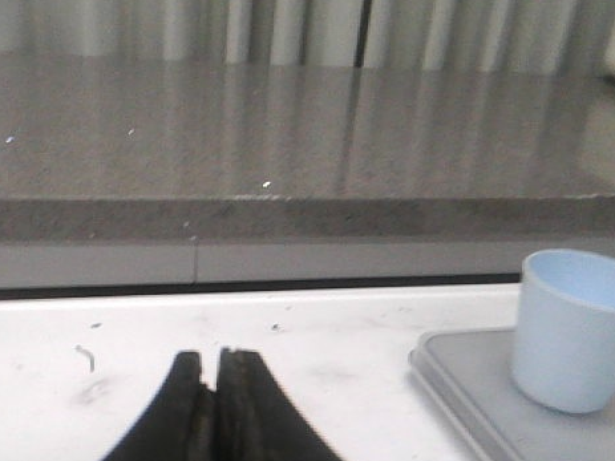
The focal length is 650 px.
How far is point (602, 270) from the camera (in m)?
0.415
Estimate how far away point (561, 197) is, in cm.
60.5
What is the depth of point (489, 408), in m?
0.406
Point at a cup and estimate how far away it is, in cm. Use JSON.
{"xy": [579, 335], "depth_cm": 37.4}
